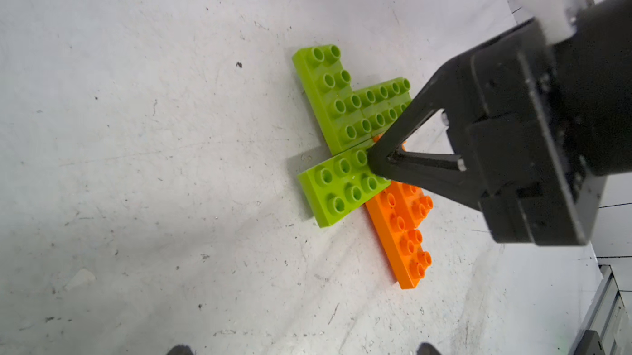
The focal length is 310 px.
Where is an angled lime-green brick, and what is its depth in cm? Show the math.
Position in the image: (340, 183)
Edge pixels: (333, 157), (357, 207)
Span in the image = sqrt((357 - 333)^2 + (207 - 157)^2) = 55 px
Actual span ≈ 3.0 cm
Depth = focal length * actual span / span in the image = 310 * 3.0 / 55 = 16.9 cm
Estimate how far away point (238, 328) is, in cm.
14.3
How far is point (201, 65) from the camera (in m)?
0.162
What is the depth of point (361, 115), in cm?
20.3
